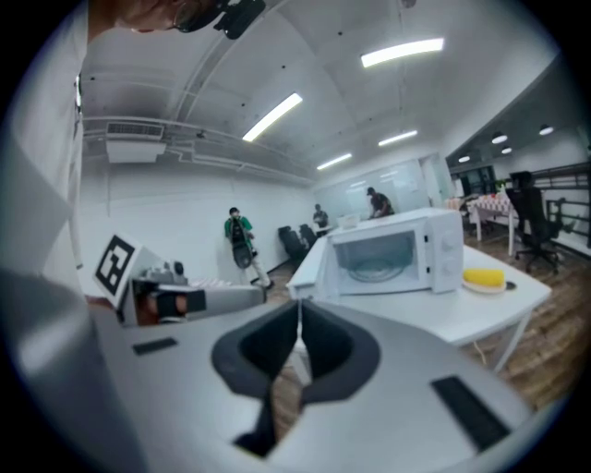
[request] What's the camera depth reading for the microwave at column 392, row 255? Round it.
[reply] I'd say 0.6 m.
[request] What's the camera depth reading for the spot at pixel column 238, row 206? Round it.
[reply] I'd say 3.2 m.
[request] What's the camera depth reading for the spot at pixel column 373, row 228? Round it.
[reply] I'd say 0.4 m.
